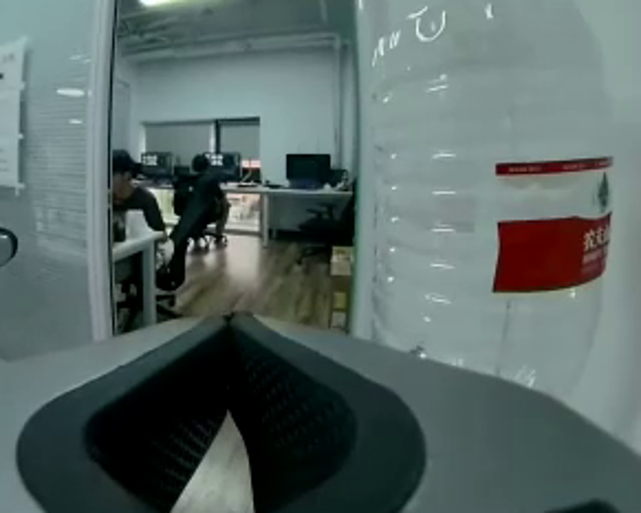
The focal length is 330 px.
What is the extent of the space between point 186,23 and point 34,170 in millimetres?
3883

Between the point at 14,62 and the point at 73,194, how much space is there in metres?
0.70

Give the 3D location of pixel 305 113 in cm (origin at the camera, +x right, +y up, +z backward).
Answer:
(-15.2, 193.2, -429.8)

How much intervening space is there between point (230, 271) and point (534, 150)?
3.29 m

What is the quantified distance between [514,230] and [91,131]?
120.8cm

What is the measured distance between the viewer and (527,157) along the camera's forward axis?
9.47 inches

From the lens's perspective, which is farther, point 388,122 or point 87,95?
point 87,95

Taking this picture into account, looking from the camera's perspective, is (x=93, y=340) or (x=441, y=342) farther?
(x=93, y=340)

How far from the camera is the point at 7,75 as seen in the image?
2.823 ft

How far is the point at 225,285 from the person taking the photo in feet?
9.94

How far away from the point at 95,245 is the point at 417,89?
3.841 feet

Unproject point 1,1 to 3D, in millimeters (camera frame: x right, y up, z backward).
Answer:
(-1436, 1094, -749)

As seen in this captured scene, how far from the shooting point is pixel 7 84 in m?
0.87

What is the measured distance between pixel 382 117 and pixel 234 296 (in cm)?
265.2

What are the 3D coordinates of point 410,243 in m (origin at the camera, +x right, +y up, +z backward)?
(0.087, 0.011, -0.333)

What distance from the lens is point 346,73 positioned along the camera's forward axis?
4116mm

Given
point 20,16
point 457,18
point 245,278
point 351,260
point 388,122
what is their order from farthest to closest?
point 245,278 → point 351,260 → point 20,16 → point 388,122 → point 457,18

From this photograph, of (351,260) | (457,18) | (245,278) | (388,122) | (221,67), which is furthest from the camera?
(221,67)

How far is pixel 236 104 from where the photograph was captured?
4.28m

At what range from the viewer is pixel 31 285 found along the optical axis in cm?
112.9

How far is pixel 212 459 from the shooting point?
1.28 meters

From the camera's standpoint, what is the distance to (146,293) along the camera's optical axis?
5.752 feet
